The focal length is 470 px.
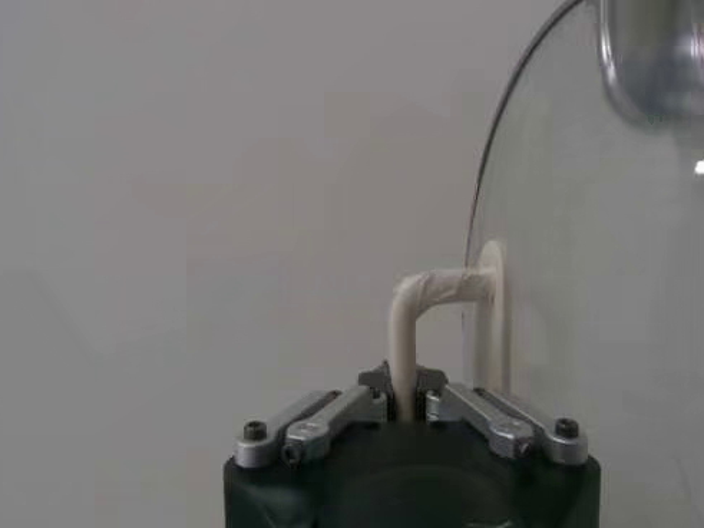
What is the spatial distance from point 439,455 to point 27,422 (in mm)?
620

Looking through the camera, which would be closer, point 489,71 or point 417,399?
point 417,399

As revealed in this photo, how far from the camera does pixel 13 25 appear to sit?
1.896ft

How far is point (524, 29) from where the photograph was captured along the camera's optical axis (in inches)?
21.21

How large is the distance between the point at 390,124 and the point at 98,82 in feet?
1.154

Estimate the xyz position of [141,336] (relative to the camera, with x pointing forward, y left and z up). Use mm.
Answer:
(571, 251, -86)

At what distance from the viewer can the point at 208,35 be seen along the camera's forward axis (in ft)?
1.823

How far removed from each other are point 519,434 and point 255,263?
1.463 ft

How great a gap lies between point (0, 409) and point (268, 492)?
24.29 inches

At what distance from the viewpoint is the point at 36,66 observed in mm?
573

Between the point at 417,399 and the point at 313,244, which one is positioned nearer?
the point at 417,399

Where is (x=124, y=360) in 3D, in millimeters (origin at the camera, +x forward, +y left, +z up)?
(573, 272, -116)

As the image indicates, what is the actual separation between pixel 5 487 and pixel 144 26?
0.580m

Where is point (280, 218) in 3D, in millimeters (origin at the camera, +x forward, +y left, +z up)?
(558, 83, 53)

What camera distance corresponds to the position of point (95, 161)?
57.1 cm

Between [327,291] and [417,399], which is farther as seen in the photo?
[327,291]

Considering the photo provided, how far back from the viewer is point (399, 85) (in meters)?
0.547

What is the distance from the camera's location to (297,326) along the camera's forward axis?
1.832ft

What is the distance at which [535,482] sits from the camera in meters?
0.141

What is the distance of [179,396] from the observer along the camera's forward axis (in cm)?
57.0

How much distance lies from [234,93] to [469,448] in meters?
0.506
